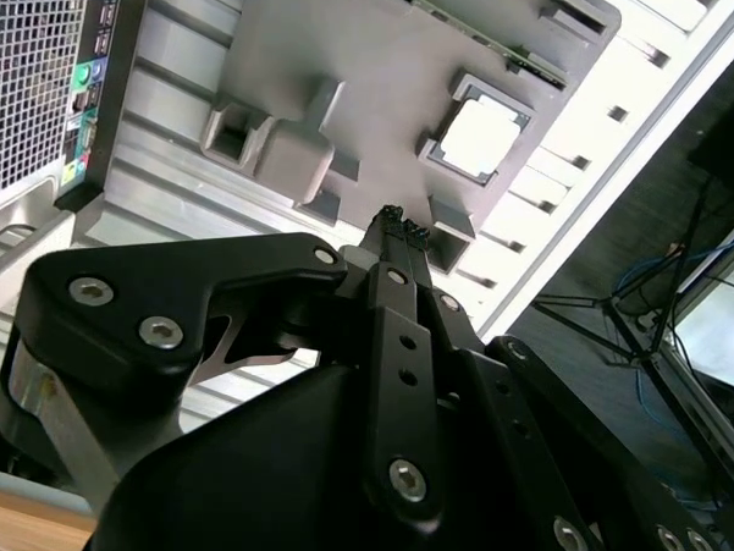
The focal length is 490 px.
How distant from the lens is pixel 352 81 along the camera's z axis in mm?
325

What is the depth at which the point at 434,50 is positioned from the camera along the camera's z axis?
1.030 ft

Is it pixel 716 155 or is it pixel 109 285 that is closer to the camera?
pixel 109 285

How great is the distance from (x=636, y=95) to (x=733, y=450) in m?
1.056

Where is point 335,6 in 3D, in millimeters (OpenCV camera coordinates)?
(-20, -169, 302)

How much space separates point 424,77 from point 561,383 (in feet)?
0.858

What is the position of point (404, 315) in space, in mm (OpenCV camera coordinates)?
(8, 9, 106)

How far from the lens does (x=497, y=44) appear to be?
0.972 feet

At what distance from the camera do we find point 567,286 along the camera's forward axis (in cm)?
141.8

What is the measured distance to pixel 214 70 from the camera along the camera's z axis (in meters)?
0.328

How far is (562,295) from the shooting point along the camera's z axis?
143.1 centimetres

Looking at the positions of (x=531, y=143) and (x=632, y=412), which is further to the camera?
(x=632, y=412)

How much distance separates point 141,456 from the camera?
66 mm

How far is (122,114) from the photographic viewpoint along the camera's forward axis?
330 mm

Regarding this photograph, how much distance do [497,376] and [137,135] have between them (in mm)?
345

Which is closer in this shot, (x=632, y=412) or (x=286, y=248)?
(x=286, y=248)
